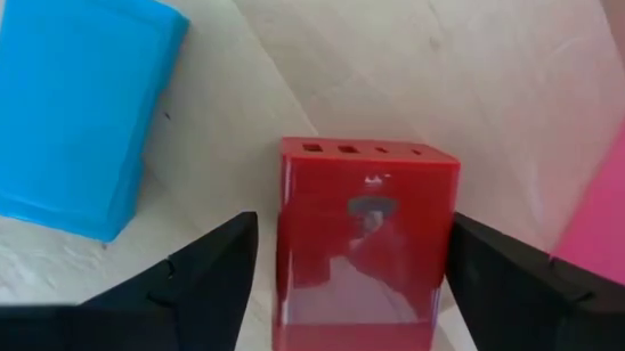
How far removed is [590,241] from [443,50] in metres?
0.078

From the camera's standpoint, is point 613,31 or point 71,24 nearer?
point 71,24

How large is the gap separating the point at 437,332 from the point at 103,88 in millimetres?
131

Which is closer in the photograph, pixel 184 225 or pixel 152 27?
pixel 152 27

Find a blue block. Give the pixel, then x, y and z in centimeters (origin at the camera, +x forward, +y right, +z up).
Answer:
(70, 103), at (8.6, -5.7, 1.7)

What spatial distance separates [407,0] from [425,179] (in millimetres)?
52

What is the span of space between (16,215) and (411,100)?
4.29 inches

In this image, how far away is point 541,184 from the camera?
123 mm

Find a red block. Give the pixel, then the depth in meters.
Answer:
(365, 235), 0.093 meters

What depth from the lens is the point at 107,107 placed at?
0.287 feet

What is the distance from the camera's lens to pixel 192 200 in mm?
112

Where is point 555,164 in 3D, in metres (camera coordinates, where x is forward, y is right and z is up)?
(0.121, 0.081, 0.004)

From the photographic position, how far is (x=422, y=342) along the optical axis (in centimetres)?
10.2

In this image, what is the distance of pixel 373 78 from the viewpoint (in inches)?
4.23

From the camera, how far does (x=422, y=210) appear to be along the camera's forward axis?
93mm

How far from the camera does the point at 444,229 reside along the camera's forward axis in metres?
0.095

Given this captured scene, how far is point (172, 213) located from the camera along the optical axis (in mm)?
113

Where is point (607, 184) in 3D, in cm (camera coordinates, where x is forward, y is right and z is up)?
(11.8, 9.6, -0.3)
